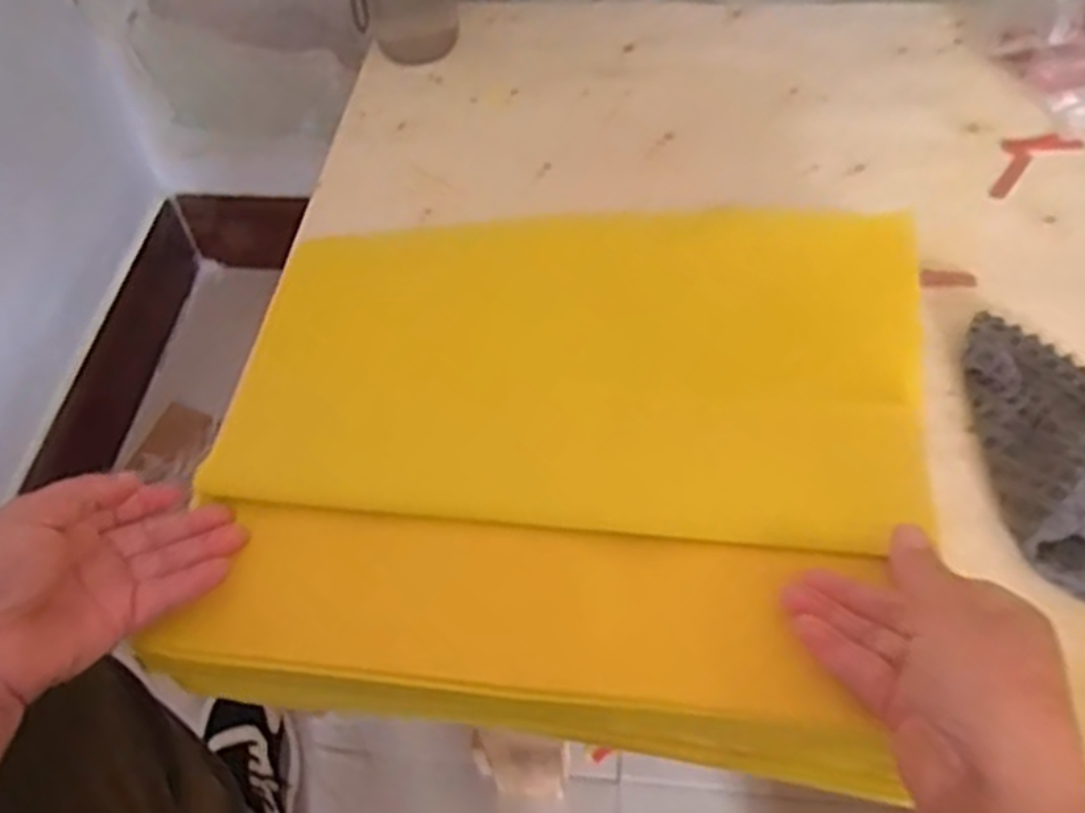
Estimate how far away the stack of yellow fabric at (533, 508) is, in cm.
49.5
